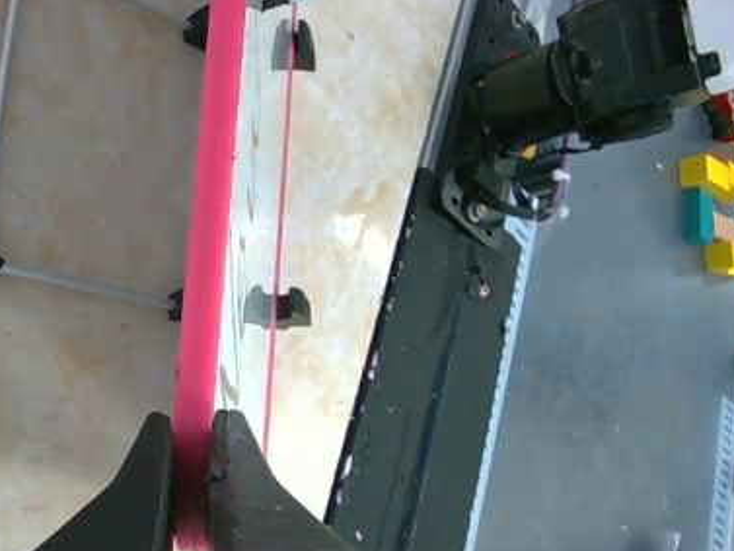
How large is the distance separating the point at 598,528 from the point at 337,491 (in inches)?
11.38

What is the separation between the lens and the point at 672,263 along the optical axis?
0.849m

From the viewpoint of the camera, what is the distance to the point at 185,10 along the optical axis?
43.6 cm

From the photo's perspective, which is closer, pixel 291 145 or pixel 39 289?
pixel 39 289

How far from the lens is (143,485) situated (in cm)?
10.1

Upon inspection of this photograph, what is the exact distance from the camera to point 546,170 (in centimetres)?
62.9

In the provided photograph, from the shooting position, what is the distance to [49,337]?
34.8cm

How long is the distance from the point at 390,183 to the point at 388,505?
0.199 m

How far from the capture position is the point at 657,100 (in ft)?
1.712

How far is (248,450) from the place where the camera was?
120 mm

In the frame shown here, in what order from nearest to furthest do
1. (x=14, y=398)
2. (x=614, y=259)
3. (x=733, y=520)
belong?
(x=14, y=398) → (x=614, y=259) → (x=733, y=520)

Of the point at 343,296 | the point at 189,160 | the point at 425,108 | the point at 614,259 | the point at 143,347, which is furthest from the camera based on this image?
the point at 614,259

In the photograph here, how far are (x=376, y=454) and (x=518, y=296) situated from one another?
0.192 m

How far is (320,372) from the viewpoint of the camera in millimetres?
476

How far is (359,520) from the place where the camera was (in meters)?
0.481

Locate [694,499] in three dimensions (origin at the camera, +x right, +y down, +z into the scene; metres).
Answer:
(0.287, 0.202, 0.813)

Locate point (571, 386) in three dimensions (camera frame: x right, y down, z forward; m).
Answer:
(0.151, 0.085, 0.678)

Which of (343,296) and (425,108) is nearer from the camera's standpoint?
(343,296)

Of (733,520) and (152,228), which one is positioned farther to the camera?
(733,520)

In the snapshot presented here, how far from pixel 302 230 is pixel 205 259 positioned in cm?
34.8

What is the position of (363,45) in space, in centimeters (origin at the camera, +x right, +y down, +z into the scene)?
(-0.5, -14.4, 54.9)

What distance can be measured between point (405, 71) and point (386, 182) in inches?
3.34

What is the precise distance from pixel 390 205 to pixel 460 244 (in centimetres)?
7.0
